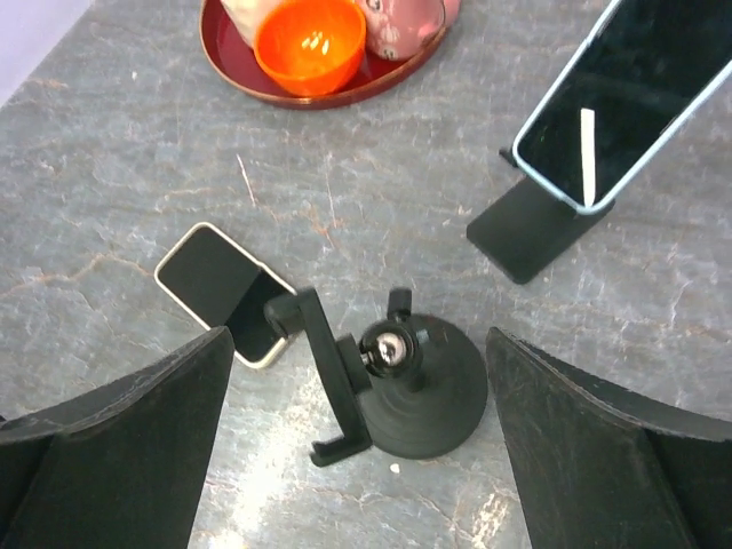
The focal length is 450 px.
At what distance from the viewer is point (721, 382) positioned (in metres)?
0.323

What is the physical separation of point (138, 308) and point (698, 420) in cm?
44.8

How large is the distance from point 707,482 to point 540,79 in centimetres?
46.1

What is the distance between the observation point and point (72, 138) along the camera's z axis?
0.523 meters

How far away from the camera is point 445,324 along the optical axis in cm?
36.3

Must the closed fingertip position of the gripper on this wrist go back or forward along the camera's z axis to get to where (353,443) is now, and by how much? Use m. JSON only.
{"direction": "forward", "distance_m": 0.028}

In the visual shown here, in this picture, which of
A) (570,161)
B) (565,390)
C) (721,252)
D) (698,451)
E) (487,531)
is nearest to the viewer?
(698,451)

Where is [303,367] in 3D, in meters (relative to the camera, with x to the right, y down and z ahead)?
(-0.051, 0.078, 0.381)

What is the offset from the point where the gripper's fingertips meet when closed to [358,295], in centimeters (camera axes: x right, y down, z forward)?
(-0.3, -0.3, 24.6)

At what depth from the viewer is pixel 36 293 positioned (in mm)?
456

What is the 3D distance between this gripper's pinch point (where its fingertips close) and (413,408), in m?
0.211

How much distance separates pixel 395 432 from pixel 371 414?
0.079 ft

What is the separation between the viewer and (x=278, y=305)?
194mm

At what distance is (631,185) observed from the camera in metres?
0.386

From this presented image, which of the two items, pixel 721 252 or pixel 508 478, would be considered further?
pixel 721 252

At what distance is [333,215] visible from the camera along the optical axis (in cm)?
42.6

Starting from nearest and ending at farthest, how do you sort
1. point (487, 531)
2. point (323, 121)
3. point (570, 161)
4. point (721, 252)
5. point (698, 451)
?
point (698, 451) < point (570, 161) < point (487, 531) < point (721, 252) < point (323, 121)

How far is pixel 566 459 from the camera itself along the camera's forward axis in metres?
0.092

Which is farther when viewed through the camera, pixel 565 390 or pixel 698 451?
pixel 565 390

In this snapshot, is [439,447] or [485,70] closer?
[439,447]

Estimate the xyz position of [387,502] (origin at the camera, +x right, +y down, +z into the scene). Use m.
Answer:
(0.017, 0.171, 0.335)

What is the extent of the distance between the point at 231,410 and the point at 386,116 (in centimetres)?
31.7

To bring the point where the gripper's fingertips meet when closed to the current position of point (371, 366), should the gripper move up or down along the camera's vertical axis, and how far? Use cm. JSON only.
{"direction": "down", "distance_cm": 2.0}

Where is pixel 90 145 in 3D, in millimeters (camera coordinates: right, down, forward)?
(-317, -151, 514)

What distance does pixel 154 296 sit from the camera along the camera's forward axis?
430mm

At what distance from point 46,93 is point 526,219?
59.7 cm

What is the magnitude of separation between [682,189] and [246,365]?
15.75 inches
